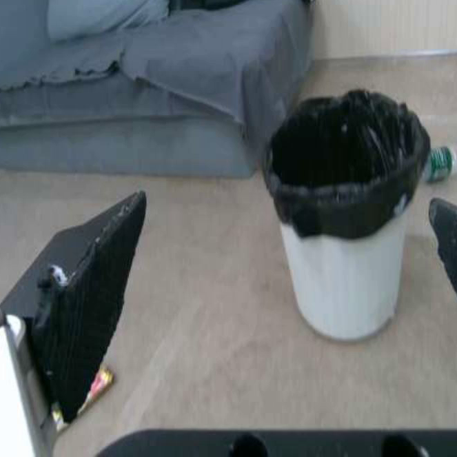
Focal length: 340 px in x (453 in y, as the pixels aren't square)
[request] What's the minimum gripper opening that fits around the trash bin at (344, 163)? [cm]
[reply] 19.7 cm wide.
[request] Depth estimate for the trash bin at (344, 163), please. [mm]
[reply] It's roughly 658 mm from the lens.
